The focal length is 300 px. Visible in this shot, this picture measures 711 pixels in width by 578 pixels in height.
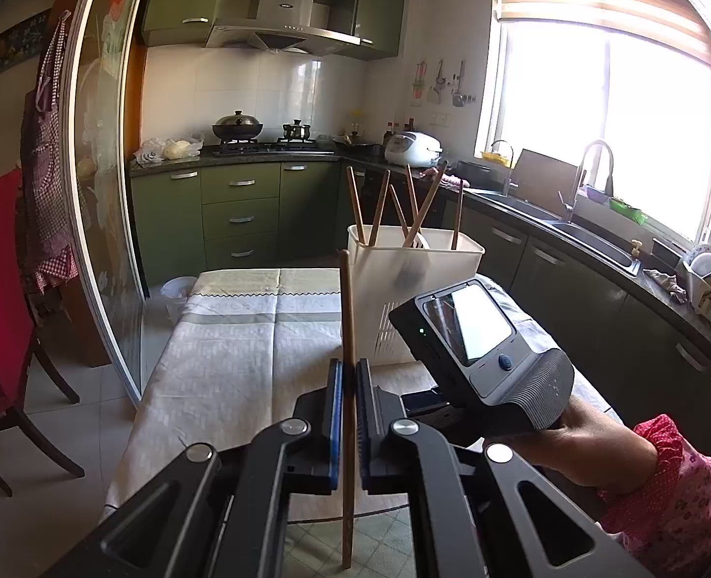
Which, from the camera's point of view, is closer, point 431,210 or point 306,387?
point 306,387

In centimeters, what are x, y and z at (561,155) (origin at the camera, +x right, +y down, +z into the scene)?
(111.0, -72.2, 122.7)

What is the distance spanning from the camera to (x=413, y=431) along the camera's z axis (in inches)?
2.96

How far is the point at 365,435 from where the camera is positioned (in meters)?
0.078

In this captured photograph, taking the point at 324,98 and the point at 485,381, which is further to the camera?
the point at 324,98

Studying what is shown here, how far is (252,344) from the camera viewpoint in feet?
1.207

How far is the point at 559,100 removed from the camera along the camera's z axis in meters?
1.117

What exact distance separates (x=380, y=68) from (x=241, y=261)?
1.846 meters

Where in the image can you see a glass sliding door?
[105,179]

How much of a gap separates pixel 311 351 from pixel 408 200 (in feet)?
3.807

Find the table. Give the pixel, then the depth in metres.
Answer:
[232,346], 0.359 metres

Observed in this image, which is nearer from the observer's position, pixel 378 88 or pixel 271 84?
pixel 271 84

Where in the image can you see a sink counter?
[570, 228]

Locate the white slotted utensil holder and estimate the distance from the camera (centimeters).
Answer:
(389, 287), 30.1 centimeters

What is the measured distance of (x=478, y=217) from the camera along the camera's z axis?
1070mm

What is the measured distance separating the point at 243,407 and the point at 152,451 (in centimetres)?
11.1

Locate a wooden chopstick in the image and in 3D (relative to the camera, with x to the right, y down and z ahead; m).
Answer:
[348, 327], at (-0.003, 0.017, 0.132)

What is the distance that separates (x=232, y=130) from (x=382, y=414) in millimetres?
1879

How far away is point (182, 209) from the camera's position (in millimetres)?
1429

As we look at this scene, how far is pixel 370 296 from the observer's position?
302mm

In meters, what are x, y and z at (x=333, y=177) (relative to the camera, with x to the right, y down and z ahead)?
(-0.134, -0.713, 1.833)

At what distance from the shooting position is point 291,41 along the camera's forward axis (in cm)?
143.0
